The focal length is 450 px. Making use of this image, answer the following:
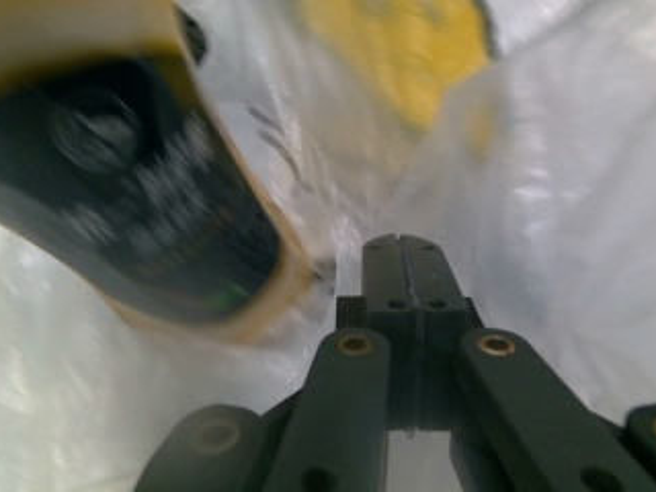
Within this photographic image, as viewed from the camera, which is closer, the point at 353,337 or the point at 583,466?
the point at 583,466

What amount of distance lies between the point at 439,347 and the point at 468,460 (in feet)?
0.060

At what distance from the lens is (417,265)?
0.320ft

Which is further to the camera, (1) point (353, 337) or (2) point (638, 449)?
(1) point (353, 337)

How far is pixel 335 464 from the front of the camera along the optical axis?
0.156ft

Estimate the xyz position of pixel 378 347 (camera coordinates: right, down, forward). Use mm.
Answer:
(8, 16, 68)

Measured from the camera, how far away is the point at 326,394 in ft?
0.193

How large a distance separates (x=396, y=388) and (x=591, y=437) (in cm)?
3.4

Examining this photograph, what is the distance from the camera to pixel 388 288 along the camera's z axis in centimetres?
8.7

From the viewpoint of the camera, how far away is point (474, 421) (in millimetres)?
67

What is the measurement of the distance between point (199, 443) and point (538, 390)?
4.3 cm

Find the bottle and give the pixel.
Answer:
(130, 175)

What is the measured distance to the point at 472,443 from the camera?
2.59 inches

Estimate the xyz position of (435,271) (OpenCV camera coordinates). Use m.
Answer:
(0.023, 0.005, 0.094)

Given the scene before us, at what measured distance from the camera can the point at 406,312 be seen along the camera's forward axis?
3.07 inches

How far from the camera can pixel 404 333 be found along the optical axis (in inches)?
3.06

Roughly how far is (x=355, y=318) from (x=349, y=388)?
0.098 feet
